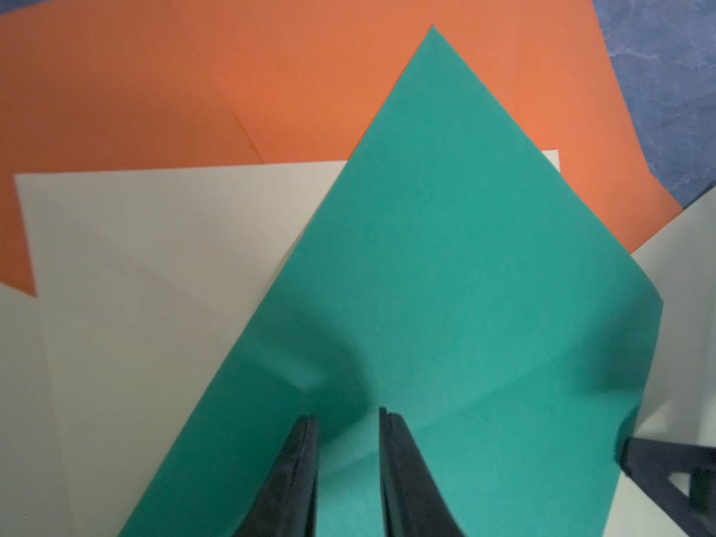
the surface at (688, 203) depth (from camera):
21 cm
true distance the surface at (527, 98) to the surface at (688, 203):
15 cm
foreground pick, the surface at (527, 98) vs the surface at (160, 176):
The surface at (160, 176)
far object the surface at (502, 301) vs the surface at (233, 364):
The surface at (502, 301)
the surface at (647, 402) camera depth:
18 cm
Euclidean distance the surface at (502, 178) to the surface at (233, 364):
12 cm
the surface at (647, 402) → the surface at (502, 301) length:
12 cm
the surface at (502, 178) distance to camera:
14 cm
